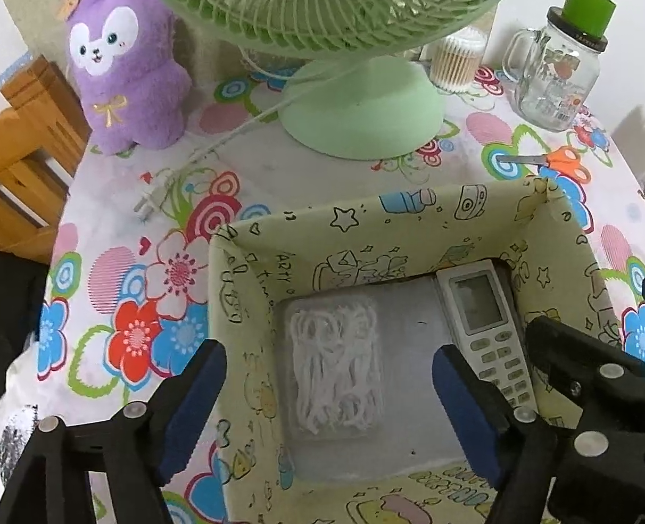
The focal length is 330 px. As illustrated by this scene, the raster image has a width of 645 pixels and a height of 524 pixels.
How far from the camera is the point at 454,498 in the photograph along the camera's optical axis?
4.40 inches

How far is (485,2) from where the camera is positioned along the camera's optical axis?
0.129 metres

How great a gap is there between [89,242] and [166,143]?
13.3cm

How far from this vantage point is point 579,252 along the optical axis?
5.43 inches

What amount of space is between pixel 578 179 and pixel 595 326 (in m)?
0.233

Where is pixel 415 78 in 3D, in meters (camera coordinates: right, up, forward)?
(0.100, 0.198, 0.304)

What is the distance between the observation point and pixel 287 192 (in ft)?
0.906

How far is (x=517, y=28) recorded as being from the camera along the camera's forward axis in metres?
0.303

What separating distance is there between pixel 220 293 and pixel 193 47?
33.6cm

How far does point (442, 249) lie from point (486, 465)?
0.454 feet

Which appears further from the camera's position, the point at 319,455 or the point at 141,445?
the point at 319,455

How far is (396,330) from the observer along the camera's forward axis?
0.216m

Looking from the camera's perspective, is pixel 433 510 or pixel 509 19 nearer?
pixel 433 510

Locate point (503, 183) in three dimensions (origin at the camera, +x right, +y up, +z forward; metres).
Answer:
(0.095, 0.041, 0.150)

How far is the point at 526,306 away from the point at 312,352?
0.146 m

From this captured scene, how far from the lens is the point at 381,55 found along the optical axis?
188mm

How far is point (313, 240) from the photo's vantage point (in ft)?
0.520

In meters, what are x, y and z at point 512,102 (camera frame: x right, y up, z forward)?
(0.232, 0.195, 0.317)

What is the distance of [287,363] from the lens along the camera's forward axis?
0.202m

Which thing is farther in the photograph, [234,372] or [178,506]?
[178,506]

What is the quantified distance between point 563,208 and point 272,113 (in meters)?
0.276

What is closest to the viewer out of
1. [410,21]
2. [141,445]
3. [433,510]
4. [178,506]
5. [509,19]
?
[141,445]

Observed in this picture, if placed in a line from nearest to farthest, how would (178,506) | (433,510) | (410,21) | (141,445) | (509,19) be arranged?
1. (141,445)
2. (433,510)
3. (410,21)
4. (178,506)
5. (509,19)
